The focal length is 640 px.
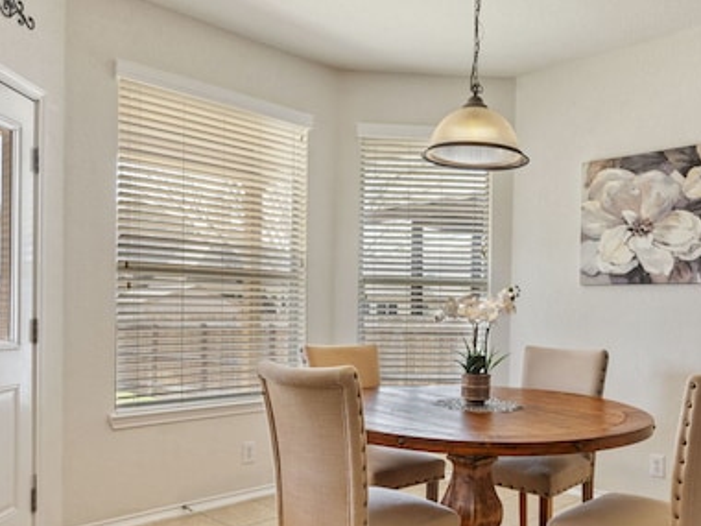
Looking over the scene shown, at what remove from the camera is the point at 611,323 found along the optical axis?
364cm

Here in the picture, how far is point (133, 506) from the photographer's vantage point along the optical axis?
338cm

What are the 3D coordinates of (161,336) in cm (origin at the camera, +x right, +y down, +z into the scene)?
(-99, 40, 354)

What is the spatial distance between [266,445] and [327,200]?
1591mm

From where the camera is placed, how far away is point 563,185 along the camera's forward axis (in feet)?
13.0

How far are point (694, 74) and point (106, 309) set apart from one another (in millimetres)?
3323

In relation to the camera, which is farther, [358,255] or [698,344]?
[358,255]

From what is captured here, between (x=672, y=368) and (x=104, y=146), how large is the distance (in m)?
3.19

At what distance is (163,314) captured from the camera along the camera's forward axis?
3547 millimetres

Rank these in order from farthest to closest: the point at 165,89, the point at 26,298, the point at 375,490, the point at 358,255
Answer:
the point at 358,255 > the point at 165,89 > the point at 26,298 > the point at 375,490

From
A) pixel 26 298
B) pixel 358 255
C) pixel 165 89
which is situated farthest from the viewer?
pixel 358 255

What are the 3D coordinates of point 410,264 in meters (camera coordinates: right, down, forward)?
(0.41, 0.02, 4.26)

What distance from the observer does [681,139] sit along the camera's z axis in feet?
11.2

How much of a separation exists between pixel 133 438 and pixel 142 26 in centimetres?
210

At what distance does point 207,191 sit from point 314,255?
2.62 feet

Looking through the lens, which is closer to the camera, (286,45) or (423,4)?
(423,4)

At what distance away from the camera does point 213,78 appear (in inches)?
148

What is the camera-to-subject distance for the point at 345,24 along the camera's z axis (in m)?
3.66

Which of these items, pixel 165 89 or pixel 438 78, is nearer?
pixel 165 89

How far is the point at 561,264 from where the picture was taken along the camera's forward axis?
3.93m

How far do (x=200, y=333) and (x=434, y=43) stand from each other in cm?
214

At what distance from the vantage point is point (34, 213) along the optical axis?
3017 mm

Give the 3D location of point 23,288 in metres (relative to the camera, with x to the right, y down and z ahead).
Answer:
(-1.39, 0.12, 2.95)
